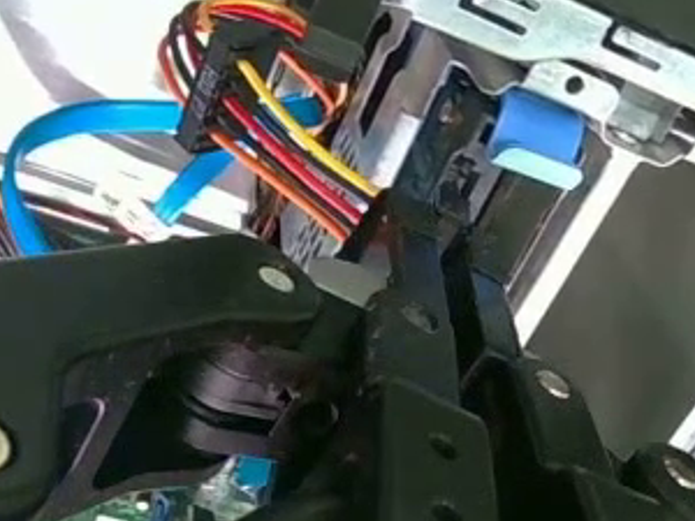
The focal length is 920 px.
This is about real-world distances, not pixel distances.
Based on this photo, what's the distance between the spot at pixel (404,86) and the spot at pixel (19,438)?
4.9 inches
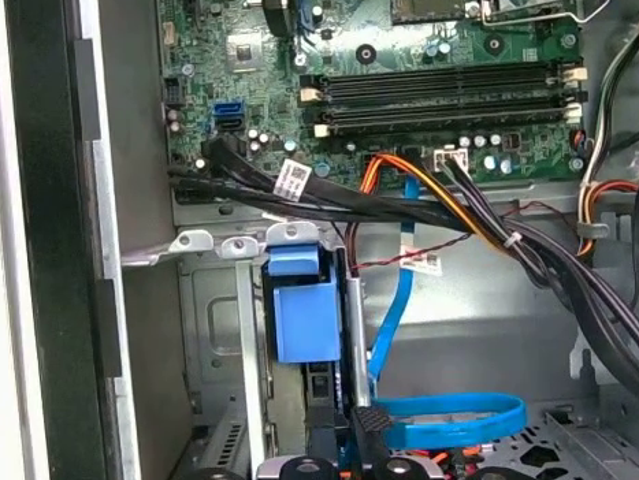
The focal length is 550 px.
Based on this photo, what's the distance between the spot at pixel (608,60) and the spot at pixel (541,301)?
6.0 inches
